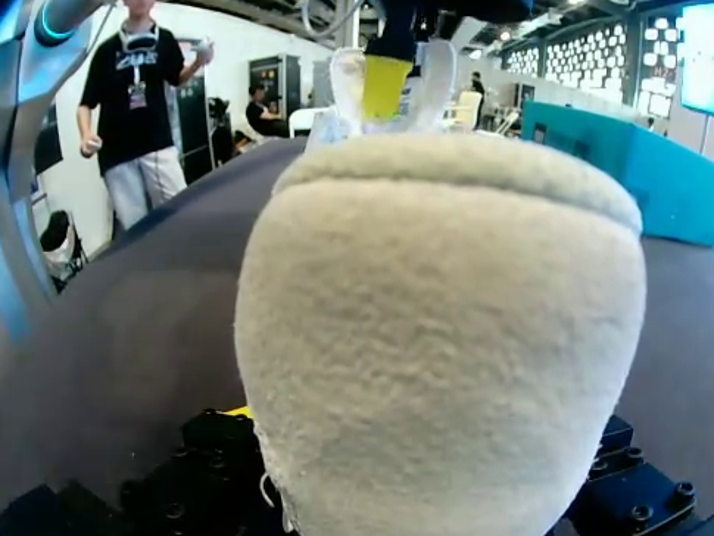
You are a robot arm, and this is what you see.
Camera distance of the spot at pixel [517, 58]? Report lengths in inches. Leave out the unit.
190.8

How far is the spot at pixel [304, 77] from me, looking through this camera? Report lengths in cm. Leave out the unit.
426.9

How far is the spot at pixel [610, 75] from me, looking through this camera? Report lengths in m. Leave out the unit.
3.709

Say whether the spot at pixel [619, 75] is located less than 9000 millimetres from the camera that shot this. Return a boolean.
True

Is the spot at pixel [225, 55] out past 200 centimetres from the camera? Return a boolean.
True

